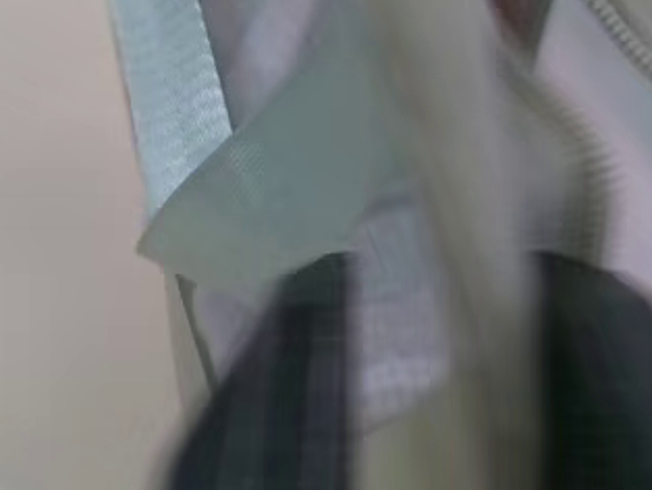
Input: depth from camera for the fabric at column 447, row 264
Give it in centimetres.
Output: 7.9 cm.
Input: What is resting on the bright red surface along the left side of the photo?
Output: The surface along the left side is not bright red but a plain beige, and nothing is resting on its open area.
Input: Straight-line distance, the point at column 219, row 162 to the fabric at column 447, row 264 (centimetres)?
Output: 8.6 cm.
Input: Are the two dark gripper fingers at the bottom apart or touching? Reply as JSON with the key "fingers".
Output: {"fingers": "apart"}
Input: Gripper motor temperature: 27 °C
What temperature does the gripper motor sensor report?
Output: The gripper motor sensor reports 27 °C.
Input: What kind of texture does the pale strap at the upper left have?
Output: It has a woven, ribbed texture like webbing.
